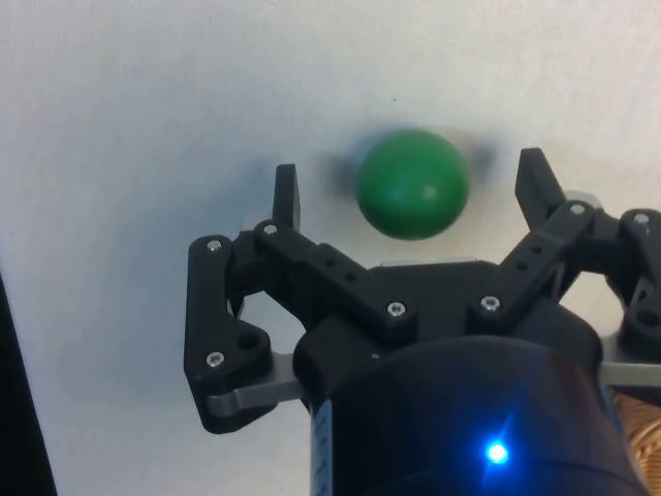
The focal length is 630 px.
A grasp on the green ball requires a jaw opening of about 4 centimetres.
